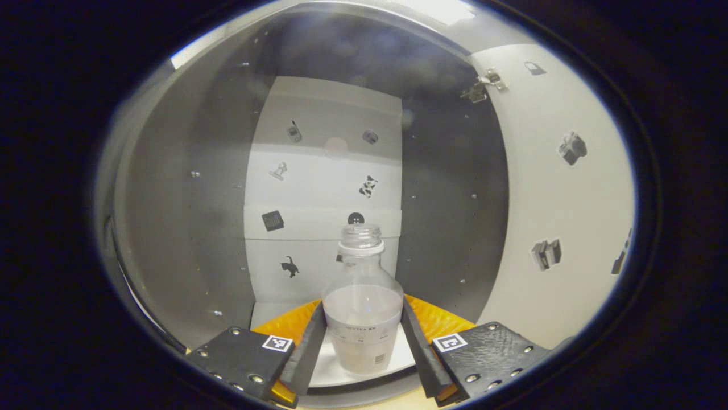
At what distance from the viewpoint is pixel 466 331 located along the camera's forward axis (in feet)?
0.216

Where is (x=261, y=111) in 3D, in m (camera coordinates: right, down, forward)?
(-0.224, -0.245, 0.303)

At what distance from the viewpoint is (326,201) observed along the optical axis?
0.369m

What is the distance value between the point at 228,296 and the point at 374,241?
234 mm

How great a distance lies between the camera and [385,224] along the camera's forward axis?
0.422 metres

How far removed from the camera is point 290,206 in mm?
340

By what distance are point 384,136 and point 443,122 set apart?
0.163 meters

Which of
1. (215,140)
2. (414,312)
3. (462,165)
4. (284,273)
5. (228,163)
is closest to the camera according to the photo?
(414,312)

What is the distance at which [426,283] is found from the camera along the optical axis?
33.8cm

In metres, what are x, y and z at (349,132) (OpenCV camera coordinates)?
(-0.031, -0.203, 0.391)

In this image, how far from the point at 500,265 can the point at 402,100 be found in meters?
0.519

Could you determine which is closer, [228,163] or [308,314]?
[308,314]

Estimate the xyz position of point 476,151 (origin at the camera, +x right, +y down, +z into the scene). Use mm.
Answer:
(187, -107, 241)

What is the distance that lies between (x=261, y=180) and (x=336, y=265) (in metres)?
0.258

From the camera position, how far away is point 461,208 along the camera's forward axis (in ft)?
0.910

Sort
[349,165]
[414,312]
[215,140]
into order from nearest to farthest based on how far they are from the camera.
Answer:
[414,312]
[215,140]
[349,165]

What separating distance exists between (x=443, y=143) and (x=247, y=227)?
1.412ft

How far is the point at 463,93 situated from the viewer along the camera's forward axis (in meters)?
0.241

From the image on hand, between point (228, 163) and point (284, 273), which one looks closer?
point (228, 163)

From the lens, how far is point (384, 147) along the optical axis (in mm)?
427

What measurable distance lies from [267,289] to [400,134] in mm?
543

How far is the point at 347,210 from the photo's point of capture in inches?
15.23

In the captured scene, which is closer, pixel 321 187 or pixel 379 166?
pixel 321 187
